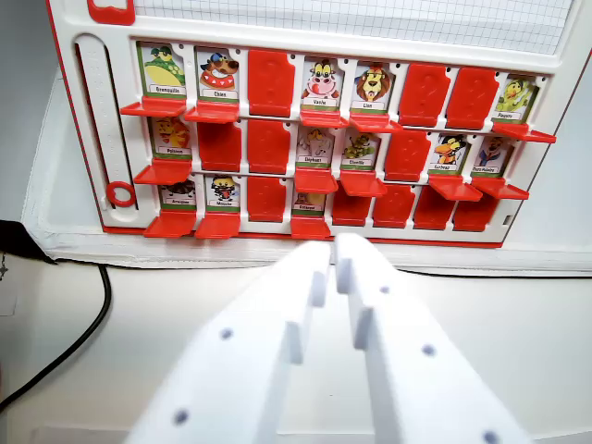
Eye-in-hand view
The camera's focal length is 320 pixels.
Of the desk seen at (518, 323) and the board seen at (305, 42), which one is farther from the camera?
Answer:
the desk
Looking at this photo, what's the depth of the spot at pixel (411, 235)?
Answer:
25.5 cm
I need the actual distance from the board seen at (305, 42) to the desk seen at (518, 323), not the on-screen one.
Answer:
27.7 cm
